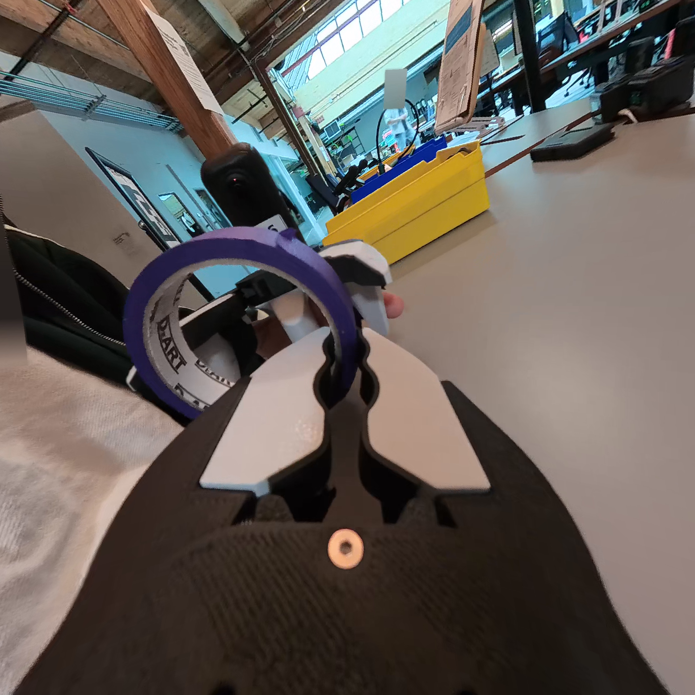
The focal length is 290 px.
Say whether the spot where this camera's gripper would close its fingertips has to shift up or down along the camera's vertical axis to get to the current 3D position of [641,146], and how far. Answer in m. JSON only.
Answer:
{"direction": "up", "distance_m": 0.257}

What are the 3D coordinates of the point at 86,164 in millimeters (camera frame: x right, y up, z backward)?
(-2778, 1943, -3102)

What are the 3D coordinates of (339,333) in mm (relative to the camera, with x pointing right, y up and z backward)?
(-3, 5, -118)

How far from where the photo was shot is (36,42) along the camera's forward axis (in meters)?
2.570

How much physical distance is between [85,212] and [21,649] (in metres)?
4.409

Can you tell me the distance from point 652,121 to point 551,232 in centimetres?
30.8

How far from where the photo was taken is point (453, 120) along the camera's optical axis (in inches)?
40.06

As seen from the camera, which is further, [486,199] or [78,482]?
[486,199]

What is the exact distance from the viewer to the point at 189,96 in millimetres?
1484

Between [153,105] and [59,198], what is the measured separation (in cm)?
242.9

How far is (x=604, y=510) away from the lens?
129 mm

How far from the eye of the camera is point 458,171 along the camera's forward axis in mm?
447

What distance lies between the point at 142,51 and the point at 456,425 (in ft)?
7.284

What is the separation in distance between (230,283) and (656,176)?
464.9 cm

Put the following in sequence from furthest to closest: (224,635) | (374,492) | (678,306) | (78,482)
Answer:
(78,482) > (678,306) > (374,492) > (224,635)

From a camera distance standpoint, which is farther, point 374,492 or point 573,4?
point 573,4

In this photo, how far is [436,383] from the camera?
9.6cm

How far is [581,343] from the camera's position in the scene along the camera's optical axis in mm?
201

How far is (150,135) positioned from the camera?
168.61 inches

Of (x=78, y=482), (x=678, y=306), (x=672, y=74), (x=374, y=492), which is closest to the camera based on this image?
(x=374, y=492)

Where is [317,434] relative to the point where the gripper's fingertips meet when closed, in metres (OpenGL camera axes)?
(-0.008, -0.030, 0.069)

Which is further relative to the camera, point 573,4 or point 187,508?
point 573,4

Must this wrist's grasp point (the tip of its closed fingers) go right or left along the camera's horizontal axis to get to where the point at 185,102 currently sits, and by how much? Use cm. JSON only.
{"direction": "left", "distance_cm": 83.6}

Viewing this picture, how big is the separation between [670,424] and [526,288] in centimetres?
16.8

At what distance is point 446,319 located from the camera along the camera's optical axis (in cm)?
30.8

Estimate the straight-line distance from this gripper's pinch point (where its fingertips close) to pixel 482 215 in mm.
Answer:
463

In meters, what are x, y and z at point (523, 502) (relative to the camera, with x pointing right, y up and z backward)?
(0.038, -0.033, -0.062)
